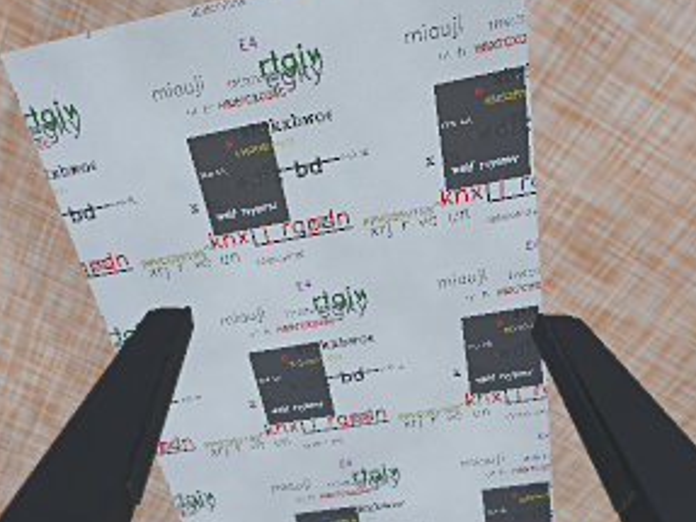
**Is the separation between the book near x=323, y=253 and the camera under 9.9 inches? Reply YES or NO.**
YES

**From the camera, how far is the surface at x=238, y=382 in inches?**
about 7 inches

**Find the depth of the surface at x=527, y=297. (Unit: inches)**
about 7 inches

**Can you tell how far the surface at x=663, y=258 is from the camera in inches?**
about 8 inches

